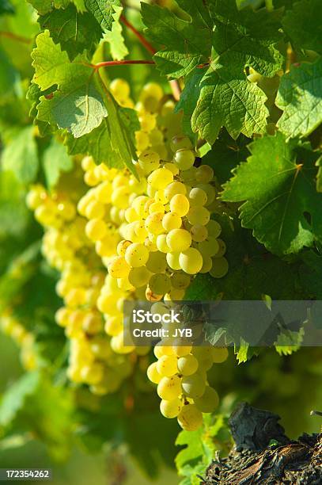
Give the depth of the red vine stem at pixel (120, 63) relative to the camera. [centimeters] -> 69.2 centimeters.
